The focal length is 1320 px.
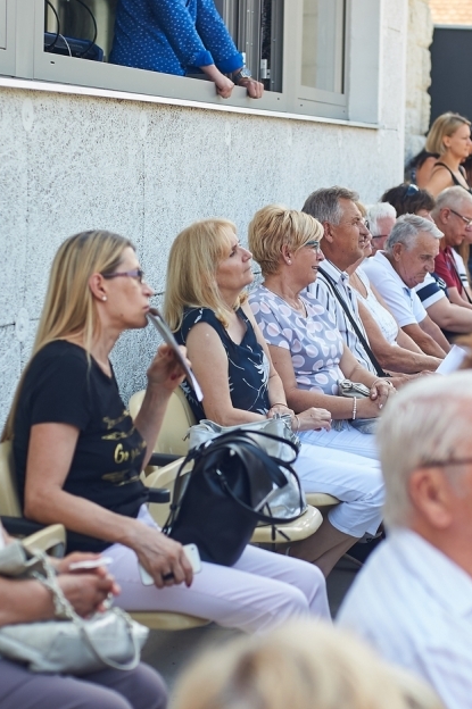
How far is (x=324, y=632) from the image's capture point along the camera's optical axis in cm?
132

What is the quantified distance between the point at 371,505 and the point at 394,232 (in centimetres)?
248

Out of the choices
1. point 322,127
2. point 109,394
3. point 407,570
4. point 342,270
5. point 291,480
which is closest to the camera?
point 407,570

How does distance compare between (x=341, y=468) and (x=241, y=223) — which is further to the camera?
(x=241, y=223)

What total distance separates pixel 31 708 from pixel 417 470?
0.91m

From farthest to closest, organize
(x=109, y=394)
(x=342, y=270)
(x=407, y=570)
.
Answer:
1. (x=342, y=270)
2. (x=109, y=394)
3. (x=407, y=570)

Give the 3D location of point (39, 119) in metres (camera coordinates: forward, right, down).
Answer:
(4.20, -0.62, -0.75)

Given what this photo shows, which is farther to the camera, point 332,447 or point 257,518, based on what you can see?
point 332,447

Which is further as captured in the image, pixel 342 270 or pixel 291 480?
pixel 342 270

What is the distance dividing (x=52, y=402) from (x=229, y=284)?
1.39 metres

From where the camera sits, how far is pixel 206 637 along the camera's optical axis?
4.53 m

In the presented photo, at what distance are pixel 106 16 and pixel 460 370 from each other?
5.84m

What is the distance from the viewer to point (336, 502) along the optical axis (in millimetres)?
4508

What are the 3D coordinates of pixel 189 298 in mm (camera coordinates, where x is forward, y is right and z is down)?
(4377, -154, -186)

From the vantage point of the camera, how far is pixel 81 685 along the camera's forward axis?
2495 mm

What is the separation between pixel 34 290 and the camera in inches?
166

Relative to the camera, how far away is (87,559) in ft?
8.89

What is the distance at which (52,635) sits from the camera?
2.52 m

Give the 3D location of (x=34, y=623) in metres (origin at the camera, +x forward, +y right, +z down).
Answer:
(2.56, -0.38, 0.51)

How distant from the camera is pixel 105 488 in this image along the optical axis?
10.8 ft

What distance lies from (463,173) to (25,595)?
7285mm

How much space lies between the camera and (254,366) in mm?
4496

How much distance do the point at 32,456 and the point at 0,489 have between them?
16 centimetres
